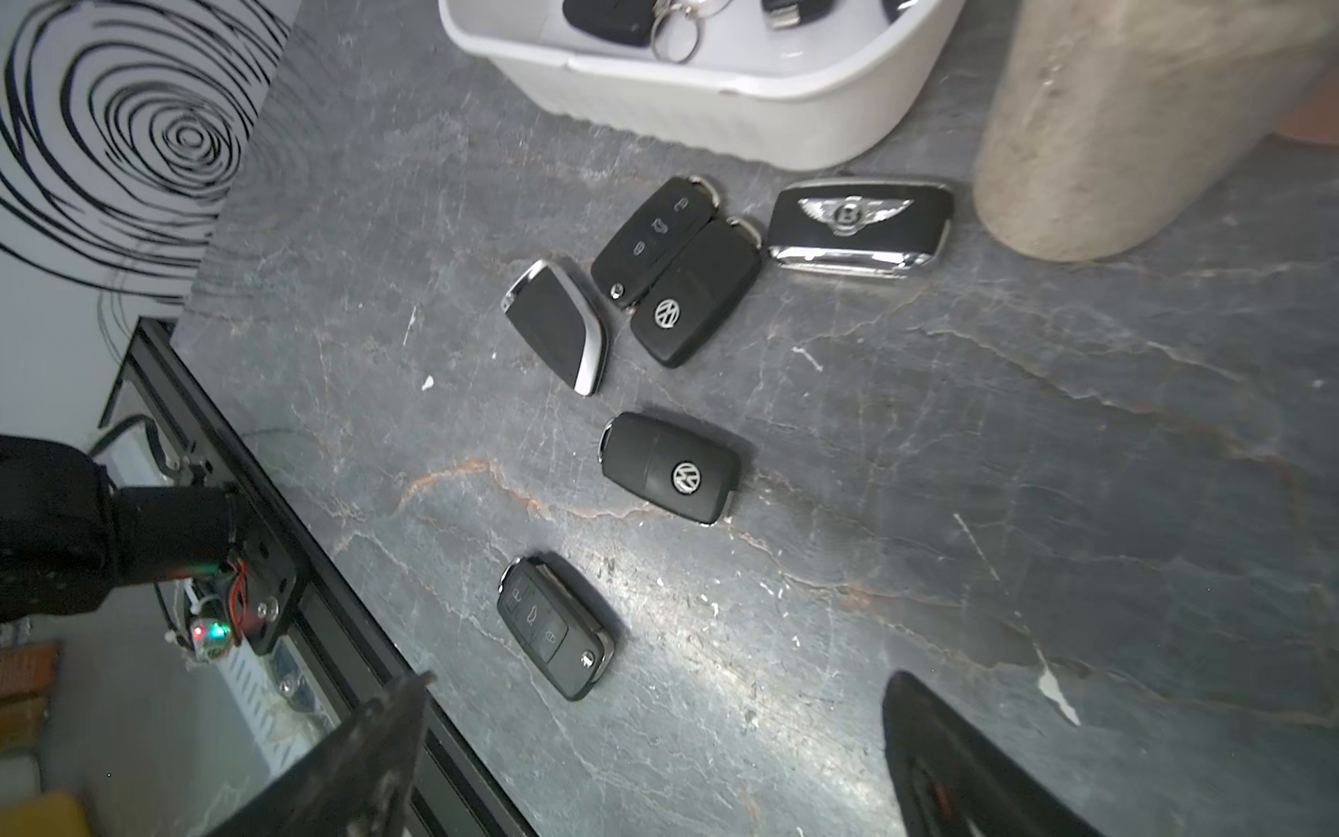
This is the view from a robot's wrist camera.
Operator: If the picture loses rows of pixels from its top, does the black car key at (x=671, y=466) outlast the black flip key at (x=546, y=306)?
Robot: yes
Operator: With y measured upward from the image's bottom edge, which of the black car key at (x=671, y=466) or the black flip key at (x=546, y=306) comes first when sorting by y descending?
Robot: the black flip key
